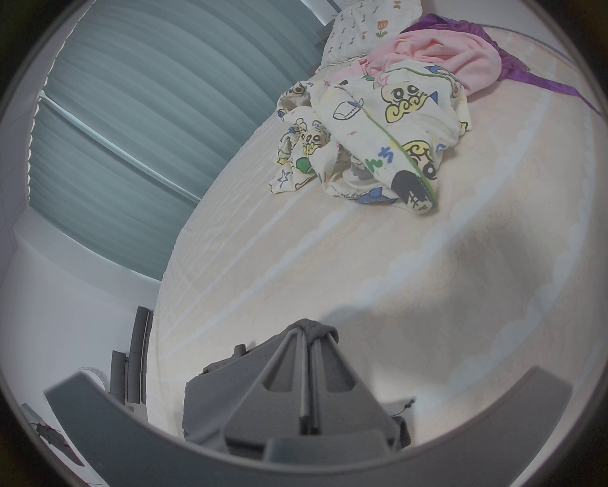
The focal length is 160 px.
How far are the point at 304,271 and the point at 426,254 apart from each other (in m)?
0.102

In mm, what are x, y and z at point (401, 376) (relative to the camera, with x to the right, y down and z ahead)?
(58, 78, 72)

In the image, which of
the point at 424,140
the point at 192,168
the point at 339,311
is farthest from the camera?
the point at 192,168

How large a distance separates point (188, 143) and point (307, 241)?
148.5 centimetres

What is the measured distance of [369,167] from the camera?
0.310 ft

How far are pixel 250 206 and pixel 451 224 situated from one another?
1.016 feet

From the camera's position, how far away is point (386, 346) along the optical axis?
0.086 meters

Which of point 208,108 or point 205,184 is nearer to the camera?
point 208,108

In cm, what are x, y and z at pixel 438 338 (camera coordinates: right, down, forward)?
(7.7, 5.4, 6.9)

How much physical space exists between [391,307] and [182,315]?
48.1 cm

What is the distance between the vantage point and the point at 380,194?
111 millimetres

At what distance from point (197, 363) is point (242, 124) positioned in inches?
56.92

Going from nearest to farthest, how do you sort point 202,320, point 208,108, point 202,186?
point 202,320
point 208,108
point 202,186

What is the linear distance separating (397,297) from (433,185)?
73 mm

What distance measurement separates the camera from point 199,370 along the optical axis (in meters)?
0.205

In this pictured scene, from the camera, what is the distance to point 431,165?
0.246 feet

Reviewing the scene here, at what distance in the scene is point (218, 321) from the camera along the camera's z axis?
22.1 centimetres

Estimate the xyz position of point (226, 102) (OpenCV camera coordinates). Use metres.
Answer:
(-0.569, -1.043, 0.909)

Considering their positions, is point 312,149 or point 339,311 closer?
point 339,311

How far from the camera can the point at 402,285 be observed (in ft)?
0.314

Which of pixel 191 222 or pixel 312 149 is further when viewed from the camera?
pixel 191 222

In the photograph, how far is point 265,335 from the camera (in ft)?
0.495

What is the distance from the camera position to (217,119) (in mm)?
976
